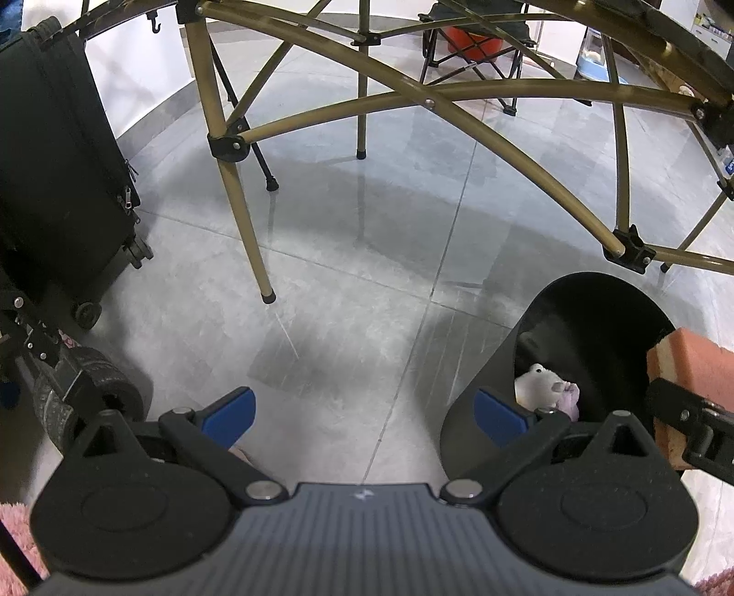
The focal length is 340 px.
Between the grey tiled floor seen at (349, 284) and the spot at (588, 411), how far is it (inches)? about 16.7 inches
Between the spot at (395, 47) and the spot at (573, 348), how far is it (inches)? about 59.4 inches
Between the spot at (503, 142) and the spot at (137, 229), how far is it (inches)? about 30.4 inches
